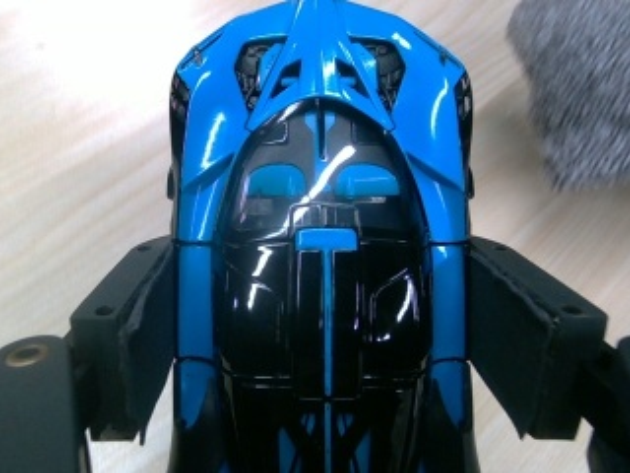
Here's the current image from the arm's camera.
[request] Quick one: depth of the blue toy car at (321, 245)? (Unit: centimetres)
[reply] 7.8 cm
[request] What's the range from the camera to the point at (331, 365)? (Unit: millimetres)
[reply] 76 mm
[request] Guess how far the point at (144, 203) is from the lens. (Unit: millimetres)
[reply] 186 mm
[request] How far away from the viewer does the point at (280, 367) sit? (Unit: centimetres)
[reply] 7.6 cm
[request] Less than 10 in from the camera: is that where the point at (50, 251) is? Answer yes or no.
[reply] Yes
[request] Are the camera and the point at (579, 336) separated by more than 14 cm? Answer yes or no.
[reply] No
